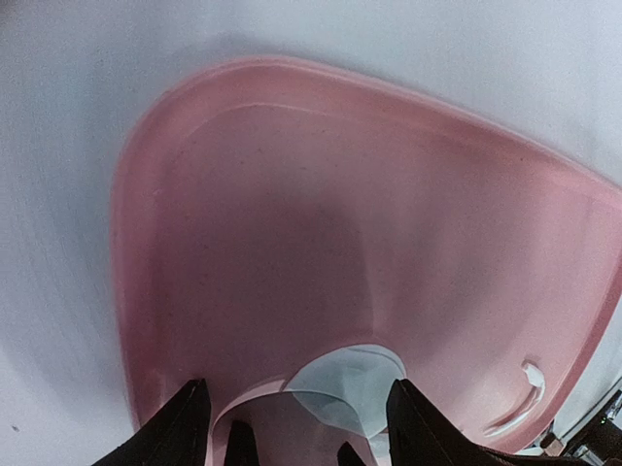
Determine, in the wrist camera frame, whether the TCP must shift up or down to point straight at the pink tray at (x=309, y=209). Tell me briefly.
Up, toward the pink tray.
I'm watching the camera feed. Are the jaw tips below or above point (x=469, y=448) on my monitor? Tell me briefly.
In the picture, the jaw tips are above point (x=469, y=448).
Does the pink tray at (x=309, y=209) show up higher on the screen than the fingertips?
Yes.
